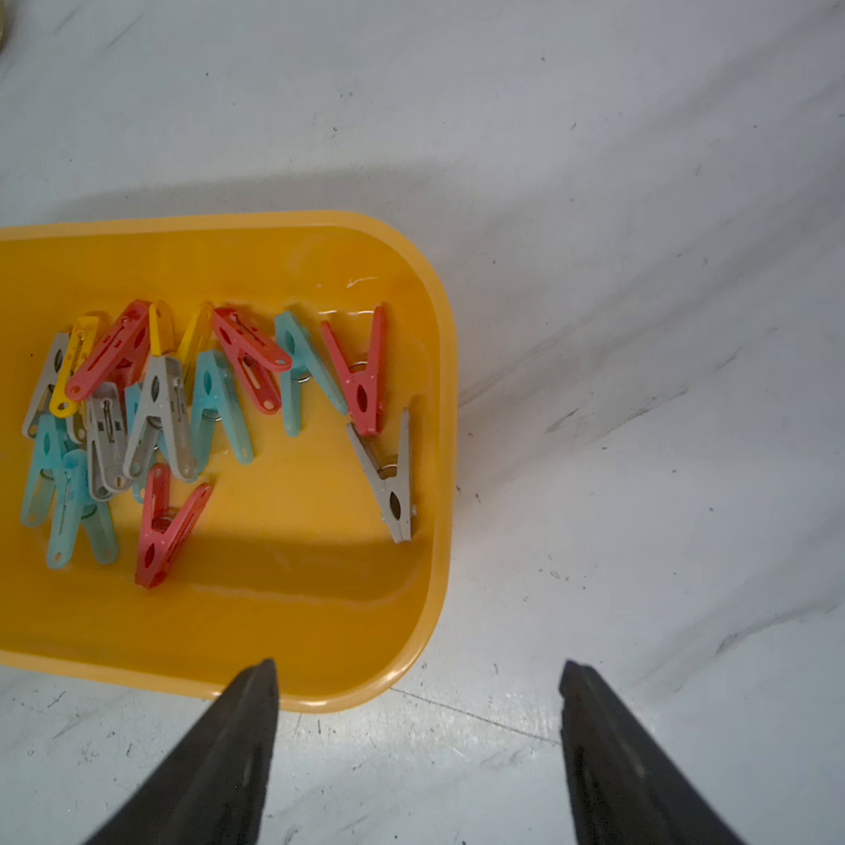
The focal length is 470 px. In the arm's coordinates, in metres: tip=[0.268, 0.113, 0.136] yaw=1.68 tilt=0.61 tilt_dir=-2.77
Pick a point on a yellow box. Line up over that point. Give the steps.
Yellow box: pixel (292, 582)
Spot straight below the gripper: (472, 576)
Offset right in the image ≈ -0.087 m
Offset up in the image ≈ -0.006 m
Image right, in the arm's axes = (cos(yaw), sin(yaw)) = (cos(1.68), sin(1.68)) = (-0.109, 0.994)
Image up, in the arm's axes = (-sin(yaw), cos(yaw)) = (-0.994, -0.109)
Move = offset right * image right + offset up * image up = -0.087 * (-0.109, 0.994) + (-0.006) * (-0.994, -0.109) = (0.015, -0.086) m
New position = tip + move = (0.268, 0.113) + (0.015, -0.086) = (0.283, 0.027) m
Length of the move = sqrt(0.015^2 + (-0.086)^2) = 0.087 m
Lined up before moving (within 0.02 m)? 0.087 >= 0.02, so no
